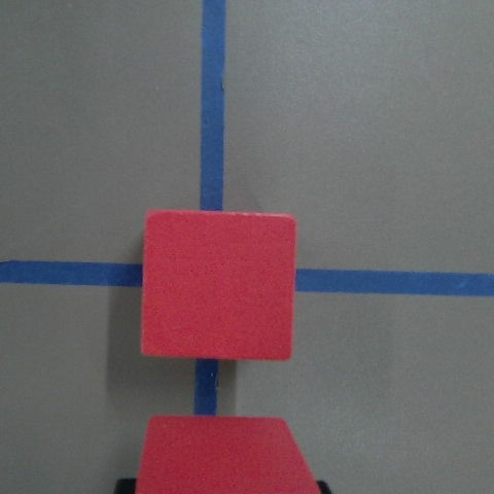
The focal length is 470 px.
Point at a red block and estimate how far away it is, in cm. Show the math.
Location: (218, 282)
Edges: (143, 282), (293, 287)
Span in the image = sqrt((293 - 143)**2 + (287 - 282)**2) = 150 px
Physical span ~ 5.0 cm
Depth = focal length * physical span / span in the image = 470 * 5.0 / 150 = 15.7 cm
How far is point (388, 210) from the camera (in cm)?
20.7
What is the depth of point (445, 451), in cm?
21.0
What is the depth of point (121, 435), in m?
0.211
